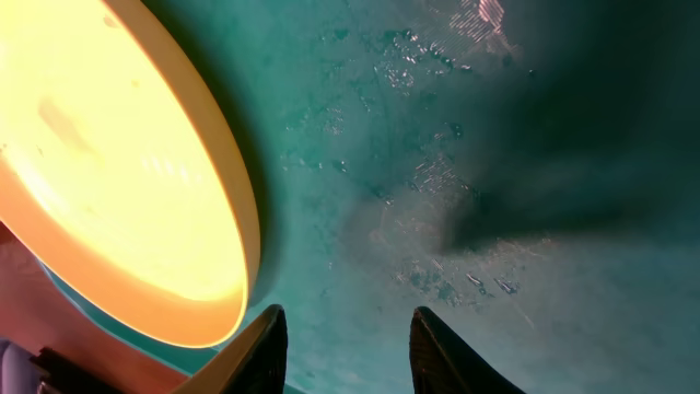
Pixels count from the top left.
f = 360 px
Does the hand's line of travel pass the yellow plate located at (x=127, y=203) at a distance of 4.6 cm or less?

no

